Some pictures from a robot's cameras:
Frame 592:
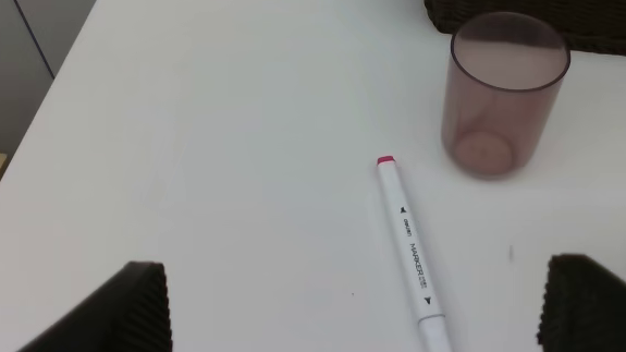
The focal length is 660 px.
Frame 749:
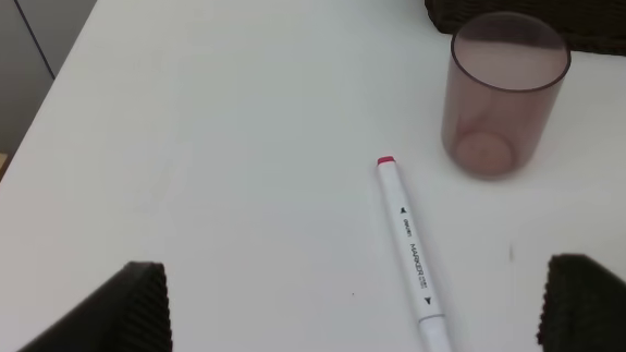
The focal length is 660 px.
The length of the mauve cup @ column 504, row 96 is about 101 mm.
